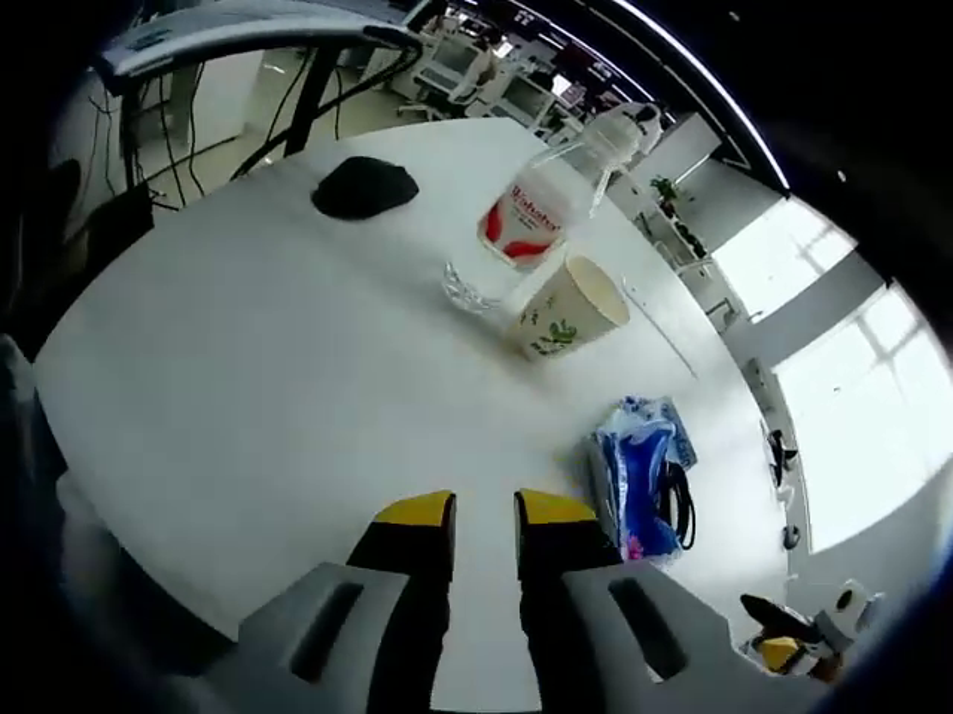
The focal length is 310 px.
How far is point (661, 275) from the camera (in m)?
0.78
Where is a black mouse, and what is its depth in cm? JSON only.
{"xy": [365, 186], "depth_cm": 21.7}
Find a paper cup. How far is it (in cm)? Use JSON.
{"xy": [581, 305], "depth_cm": 20.3}
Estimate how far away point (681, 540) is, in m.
0.25
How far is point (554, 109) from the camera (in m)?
2.36
